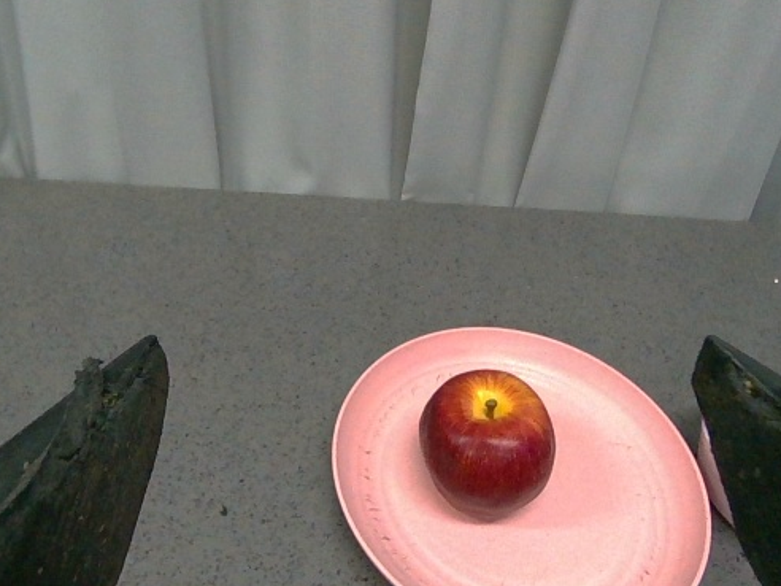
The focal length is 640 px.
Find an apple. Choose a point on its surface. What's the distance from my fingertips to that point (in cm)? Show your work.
Where the fingertips would meet: pixel (429, 356), depth ~ 10.2 cm
Apple: pixel (488, 445), depth ~ 34.3 cm
Ahead = object depth - fingertip depth = 34.3 - 10.2 = 24.1 cm
Right of the fingertips ~ 5.6 cm
Down from the fingertips ~ 9.2 cm
Straight-line distance = sqrt(ahead**2 + right**2 + down**2) = sqrt(24.1**2 + 5.6**2 + 9.2**2) = 26.4 cm
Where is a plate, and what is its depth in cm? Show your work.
Position in the image: (615, 534)
Edge pixels: (334, 470), (697, 470)
Apparent size = 697 - 334 = 363 px
Physical size ~ 22.5 cm
Distance from the camera = focal length * physical size / apparent size = 640 * 22.5 / 363 = 39.7 cm
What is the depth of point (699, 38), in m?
0.605
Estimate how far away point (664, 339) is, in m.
0.538
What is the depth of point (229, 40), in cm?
62.6
